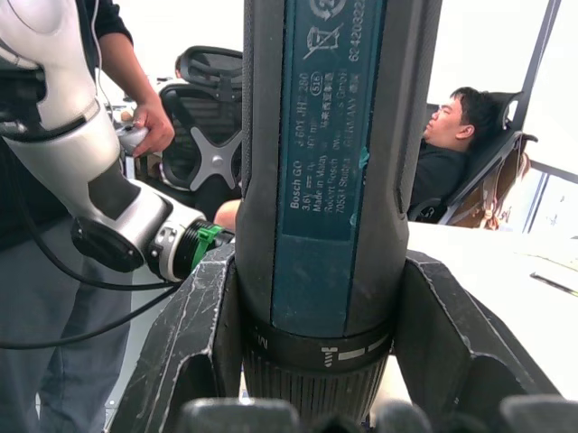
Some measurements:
What is the depth value of the spot at pixel [185, 226] in cm? Round it. Just the number.
31
What is the depth value of the spot at pixel [419, 400] in cm? Round it. Just the number.
7
What is the depth value of the spot at pixel [224, 319] in cm? Round it. Just the number.
7
What is the depth value of the spot at pixel [337, 134] in cm? Round it. Just the number.
6
What is the depth value of the spot at pixel [183, 304] in cm? Round it. Just the number.
7
What is the depth value of the spot at pixel [25, 393] in cm? Round it. Just the number.
62
Taking 10 cm as the threshold, is the spot at pixel [208, 305] beyond it from the camera? Write 1 for yes and 0 for no.
0
How much distance lies between the spot at pixel [183, 304] and the spot at pixel [25, 393], point to point in cm? Round it. Just the number.
77
